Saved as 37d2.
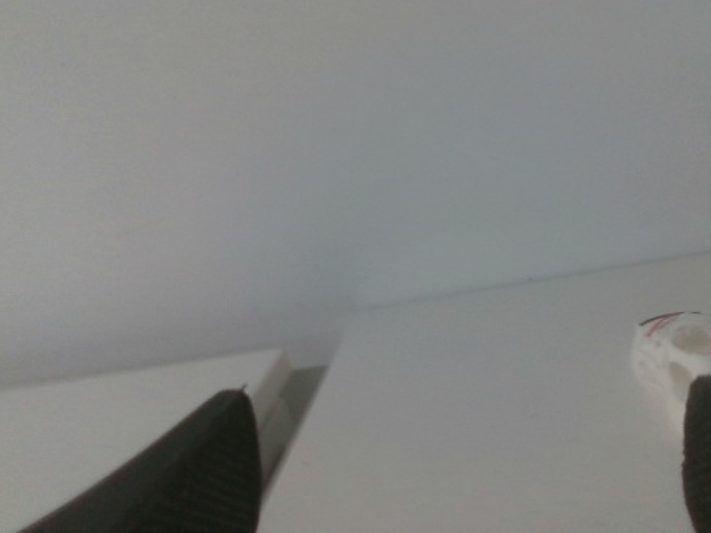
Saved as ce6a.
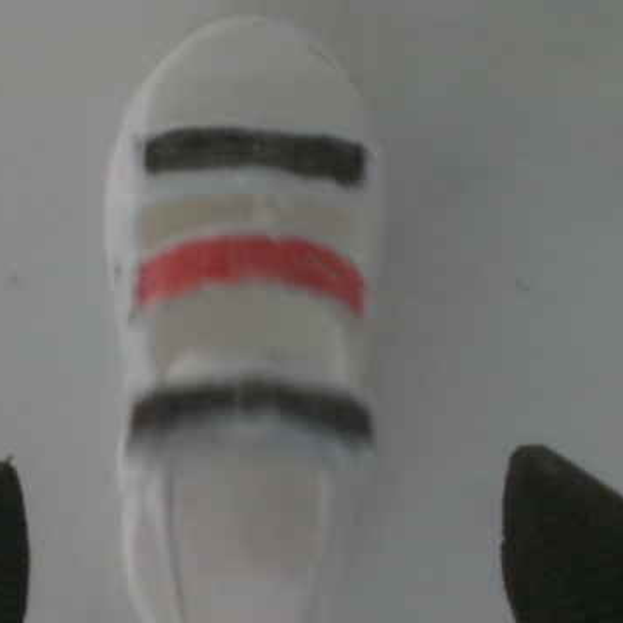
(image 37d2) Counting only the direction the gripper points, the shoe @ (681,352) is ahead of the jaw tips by 11.3 inches.
